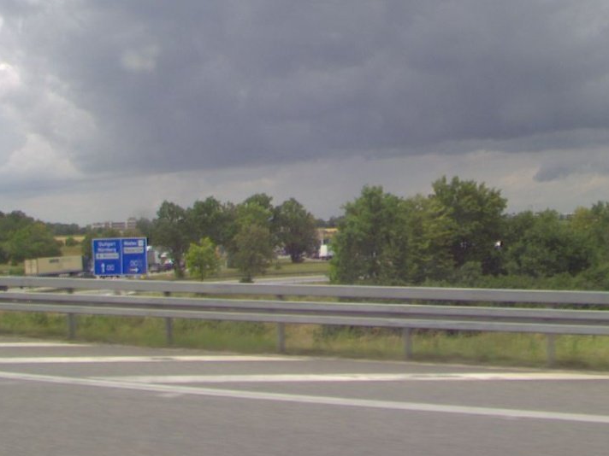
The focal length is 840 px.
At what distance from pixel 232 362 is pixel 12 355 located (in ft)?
10.3

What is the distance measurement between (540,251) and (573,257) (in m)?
2.72

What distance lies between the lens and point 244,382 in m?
9.33

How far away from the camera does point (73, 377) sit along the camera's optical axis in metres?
9.77

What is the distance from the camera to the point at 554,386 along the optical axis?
9.18 meters

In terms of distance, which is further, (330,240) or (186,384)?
(330,240)

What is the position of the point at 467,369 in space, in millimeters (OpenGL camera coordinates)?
(2069, -1719, -10542)

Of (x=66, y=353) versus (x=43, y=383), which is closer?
(x=43, y=383)

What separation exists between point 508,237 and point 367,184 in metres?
11.8

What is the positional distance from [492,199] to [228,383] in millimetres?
59698

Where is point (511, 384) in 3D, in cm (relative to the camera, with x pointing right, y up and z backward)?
(232, -169, -930)

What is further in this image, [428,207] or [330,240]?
[330,240]

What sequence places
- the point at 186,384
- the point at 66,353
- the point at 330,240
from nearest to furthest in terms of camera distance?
the point at 186,384
the point at 66,353
the point at 330,240

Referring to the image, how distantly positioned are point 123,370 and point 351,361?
315 cm

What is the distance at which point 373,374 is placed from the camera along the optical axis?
1003 centimetres

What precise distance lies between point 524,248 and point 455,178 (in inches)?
304

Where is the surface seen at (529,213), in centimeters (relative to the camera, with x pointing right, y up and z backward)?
(1810, 113, -6646)

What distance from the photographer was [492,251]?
6401 cm

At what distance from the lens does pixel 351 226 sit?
62532 mm

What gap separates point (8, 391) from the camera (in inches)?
348

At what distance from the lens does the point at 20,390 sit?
8831mm

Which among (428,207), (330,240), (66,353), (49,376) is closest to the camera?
(49,376)

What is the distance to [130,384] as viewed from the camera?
9235 mm
